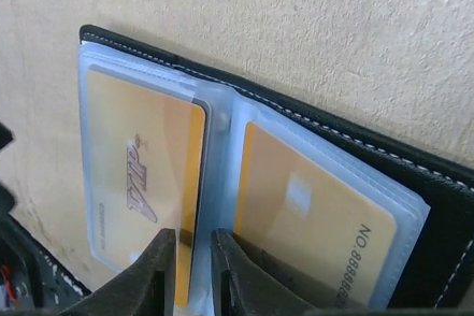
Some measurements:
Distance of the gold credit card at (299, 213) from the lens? 11.2 cm
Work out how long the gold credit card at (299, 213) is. 4.7 cm
